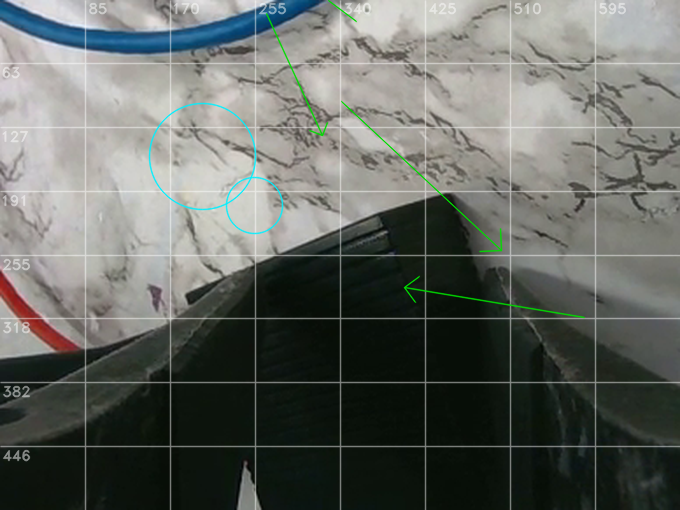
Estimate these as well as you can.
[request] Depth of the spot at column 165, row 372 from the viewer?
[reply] About 9.3 centimetres.
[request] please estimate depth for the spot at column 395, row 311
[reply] About 13.7 centimetres.
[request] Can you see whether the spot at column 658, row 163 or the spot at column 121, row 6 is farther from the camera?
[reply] The spot at column 121, row 6.
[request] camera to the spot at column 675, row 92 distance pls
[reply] About 11.8 centimetres.
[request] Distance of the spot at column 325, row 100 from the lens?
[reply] About 17.4 centimetres.
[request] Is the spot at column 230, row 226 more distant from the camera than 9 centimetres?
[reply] Yes.
